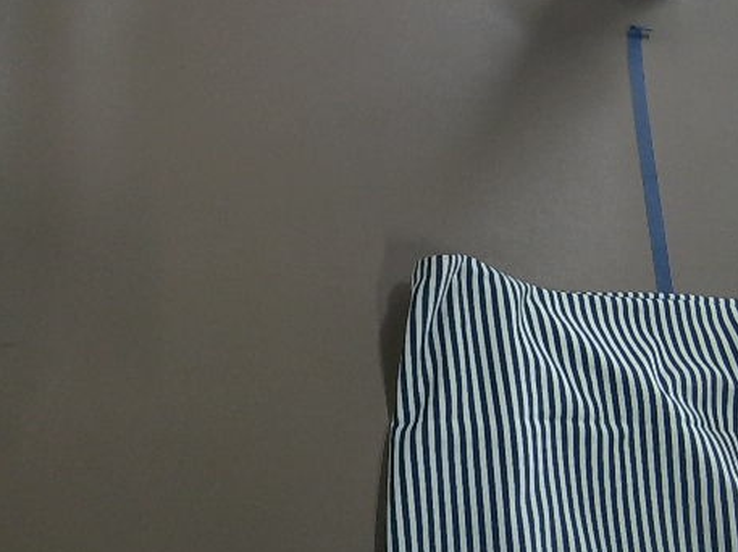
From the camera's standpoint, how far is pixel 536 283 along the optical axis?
1.379ft

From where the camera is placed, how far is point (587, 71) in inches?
18.45

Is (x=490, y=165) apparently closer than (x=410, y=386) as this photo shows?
No

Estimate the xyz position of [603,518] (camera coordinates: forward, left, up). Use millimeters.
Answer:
(378, -118, -122)

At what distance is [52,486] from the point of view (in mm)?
344

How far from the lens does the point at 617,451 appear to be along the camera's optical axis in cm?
39.0

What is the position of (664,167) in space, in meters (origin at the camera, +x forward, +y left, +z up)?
(0.456, -0.178, 0.066)

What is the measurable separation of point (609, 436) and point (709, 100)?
9.09 inches

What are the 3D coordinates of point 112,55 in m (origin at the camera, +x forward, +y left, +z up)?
(0.419, 0.144, 0.123)

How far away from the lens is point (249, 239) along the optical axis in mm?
399

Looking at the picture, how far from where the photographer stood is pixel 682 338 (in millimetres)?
419

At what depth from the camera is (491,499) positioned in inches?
14.62

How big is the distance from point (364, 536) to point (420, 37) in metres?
0.289

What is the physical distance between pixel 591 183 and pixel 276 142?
0.185 m

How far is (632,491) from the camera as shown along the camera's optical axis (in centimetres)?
38.4

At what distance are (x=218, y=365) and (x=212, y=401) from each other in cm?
1.8

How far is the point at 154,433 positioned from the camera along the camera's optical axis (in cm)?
35.9

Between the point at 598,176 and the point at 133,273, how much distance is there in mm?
270

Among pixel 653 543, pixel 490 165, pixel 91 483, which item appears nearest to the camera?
pixel 91 483

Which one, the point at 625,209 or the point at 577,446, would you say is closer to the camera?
the point at 577,446

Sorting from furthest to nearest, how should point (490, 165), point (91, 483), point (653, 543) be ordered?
1. point (490, 165)
2. point (653, 543)
3. point (91, 483)

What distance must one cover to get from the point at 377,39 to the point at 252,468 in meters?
0.259
